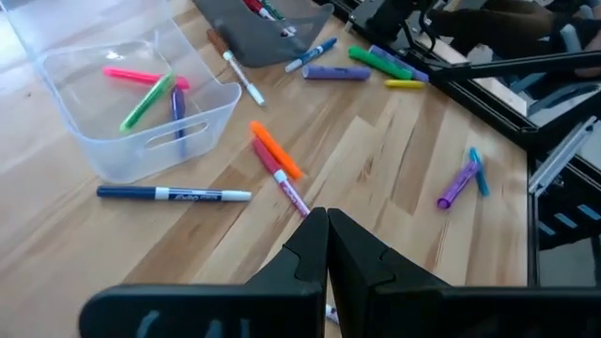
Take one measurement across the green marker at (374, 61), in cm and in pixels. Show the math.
Actual size: about 12.1 cm
Opposite edges: (348, 49), (410, 77)
Size in the image = sqrt((410 - 348)^2 + (77 - 49)^2) = 68 px
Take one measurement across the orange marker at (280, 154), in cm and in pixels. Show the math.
Actual size: about 8.9 cm
Opposite edges: (252, 121), (299, 177)
Size in the image = sqrt((299 - 252)^2 + (177 - 121)^2) = 73 px
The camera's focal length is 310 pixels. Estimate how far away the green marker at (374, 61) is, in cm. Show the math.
Distance = focal length * actual size / size in the image = 310 * 12.1 / 68 = 55.2 cm
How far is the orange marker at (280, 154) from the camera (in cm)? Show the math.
Distance = focal length * actual size / size in the image = 310 * 8.9 / 73 = 37.8 cm
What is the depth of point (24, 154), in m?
0.262
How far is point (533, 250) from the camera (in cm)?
44.2
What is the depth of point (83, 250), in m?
0.243
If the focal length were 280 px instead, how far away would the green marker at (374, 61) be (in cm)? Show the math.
Distance = focal length * actual size / size in the image = 280 * 12.1 / 68 = 49.8 cm
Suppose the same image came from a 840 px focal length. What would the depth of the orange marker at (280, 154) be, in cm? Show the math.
Distance = focal length * actual size / size in the image = 840 * 8.9 / 73 = 102.4 cm
